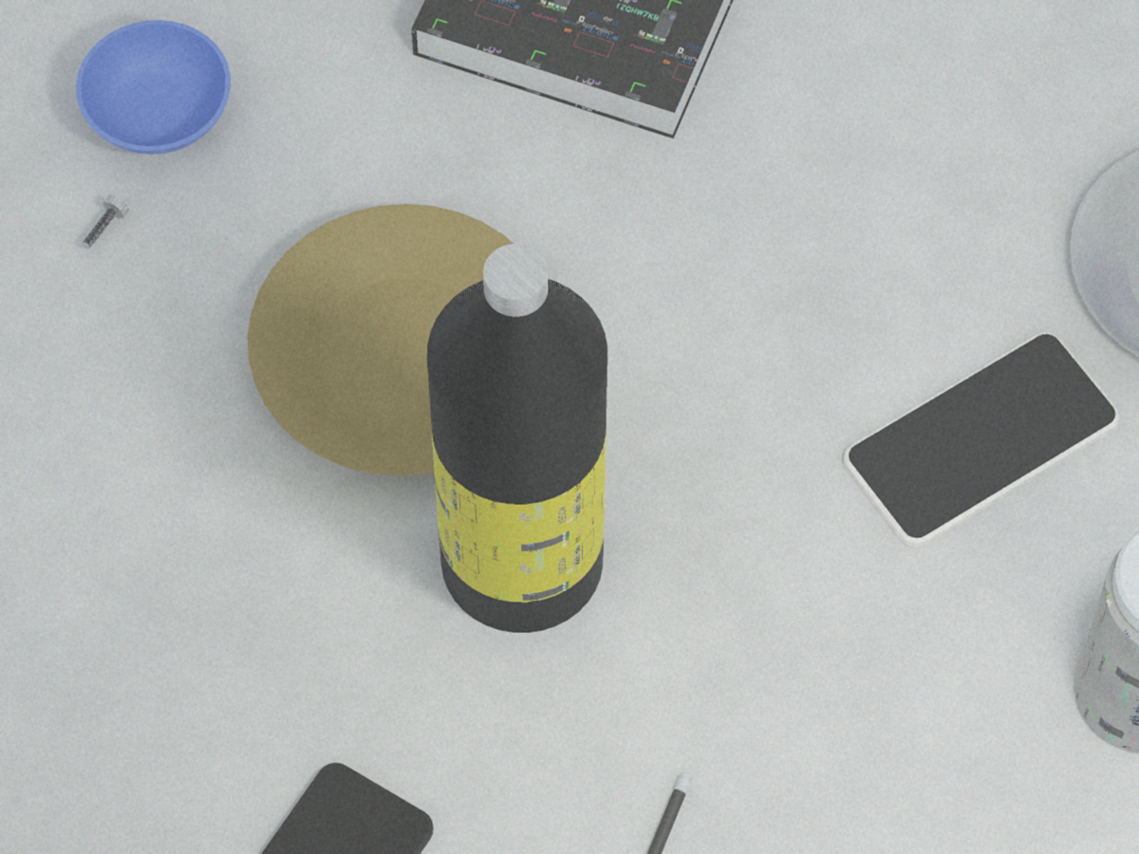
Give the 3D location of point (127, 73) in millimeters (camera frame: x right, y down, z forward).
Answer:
(-255, -204, 2128)

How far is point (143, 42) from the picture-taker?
2.125m

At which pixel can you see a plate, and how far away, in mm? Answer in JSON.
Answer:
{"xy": [363, 331], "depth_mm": 2053}

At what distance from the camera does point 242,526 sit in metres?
2.002

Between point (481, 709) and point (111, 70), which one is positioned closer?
point (481, 709)

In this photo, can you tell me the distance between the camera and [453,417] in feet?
5.838

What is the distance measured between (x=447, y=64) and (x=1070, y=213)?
0.369m

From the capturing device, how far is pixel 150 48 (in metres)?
2.128

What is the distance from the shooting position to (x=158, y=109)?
2.120m

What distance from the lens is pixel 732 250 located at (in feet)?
6.830

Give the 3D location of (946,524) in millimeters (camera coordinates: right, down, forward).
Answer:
(204, 53, 1994)

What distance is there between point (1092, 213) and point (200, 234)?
1.649ft

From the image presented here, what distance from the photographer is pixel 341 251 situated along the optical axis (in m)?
2.064

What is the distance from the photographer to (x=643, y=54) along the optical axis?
6.918 feet

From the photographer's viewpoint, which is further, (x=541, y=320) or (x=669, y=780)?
(x=669, y=780)

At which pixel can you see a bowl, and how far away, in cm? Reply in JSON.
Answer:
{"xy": [153, 86], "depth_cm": 212.7}

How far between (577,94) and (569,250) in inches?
3.84

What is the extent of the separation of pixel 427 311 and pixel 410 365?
0.035m
